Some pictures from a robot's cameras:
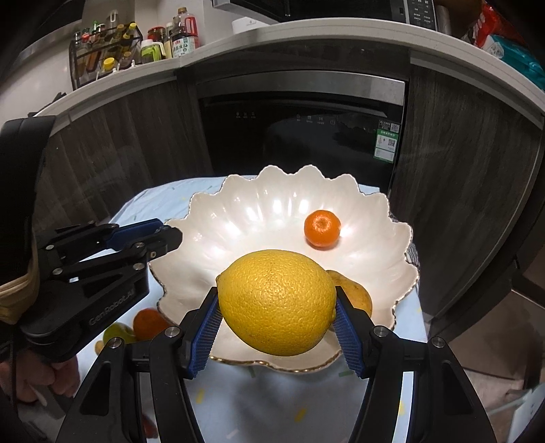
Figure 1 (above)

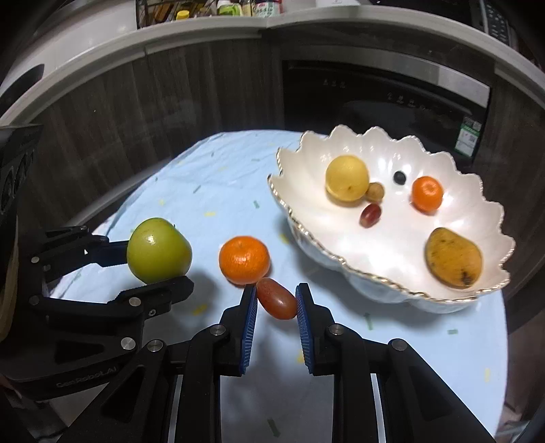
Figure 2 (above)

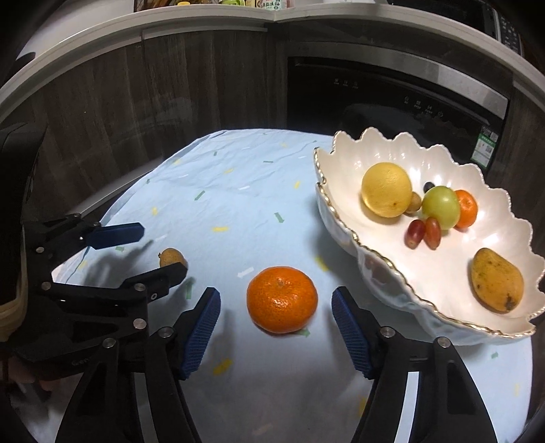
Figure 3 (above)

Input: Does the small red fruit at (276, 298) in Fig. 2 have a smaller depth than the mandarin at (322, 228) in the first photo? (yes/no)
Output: yes
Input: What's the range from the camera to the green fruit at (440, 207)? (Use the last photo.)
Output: 164mm
